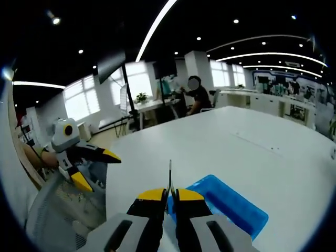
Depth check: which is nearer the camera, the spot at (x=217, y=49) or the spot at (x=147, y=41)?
the spot at (x=147, y=41)
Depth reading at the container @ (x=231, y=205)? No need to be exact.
17 cm
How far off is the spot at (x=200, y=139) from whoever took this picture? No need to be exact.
50 cm
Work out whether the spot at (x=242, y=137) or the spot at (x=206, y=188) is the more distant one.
the spot at (x=242, y=137)
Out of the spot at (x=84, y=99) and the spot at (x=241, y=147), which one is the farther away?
the spot at (x=84, y=99)
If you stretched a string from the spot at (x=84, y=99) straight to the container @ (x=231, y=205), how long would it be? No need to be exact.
480 cm
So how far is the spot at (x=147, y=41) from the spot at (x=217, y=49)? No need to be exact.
287 cm
